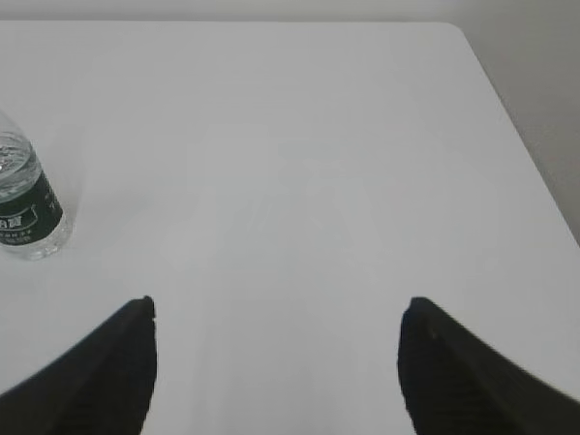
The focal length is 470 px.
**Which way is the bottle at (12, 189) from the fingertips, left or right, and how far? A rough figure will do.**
left 8 inches

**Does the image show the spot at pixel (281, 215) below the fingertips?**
no

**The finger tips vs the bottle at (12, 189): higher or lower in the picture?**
lower

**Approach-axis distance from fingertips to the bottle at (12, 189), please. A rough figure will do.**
10 inches

